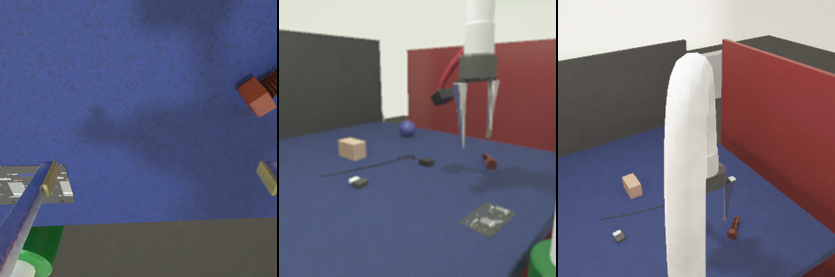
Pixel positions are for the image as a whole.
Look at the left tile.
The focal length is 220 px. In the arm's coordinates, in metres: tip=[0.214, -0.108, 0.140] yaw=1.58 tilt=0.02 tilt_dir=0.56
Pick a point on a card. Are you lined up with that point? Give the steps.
Card: at (15, 182)
Going straight down, the gripper lands at: (149, 93)
Offset right in the picture ~ -0.128 m
Offset up in the picture ~ -0.093 m
Picture right, in the arm's axes = (cos(yaw), sin(yaw)) = (cos(1.58), sin(1.58)) = (-0.009, 1.000)
Picture up, in the arm's axes = (-sin(yaw), cos(yaw)) = (-1.000, -0.009)
Move = offset right * picture right + offset up * picture up = -0.128 * (-0.009, 1.000) + (-0.093) * (-1.000, -0.009) = (0.094, -0.127) m
New position = tip + move = (0.214, -0.108) + (0.094, -0.127) = (0.308, -0.235) m
Length of the move = sqrt(0.094**2 + (-0.127)**2) = 0.158 m
Lined up (within 0.02 m)? 0.158 >= 0.02, so no
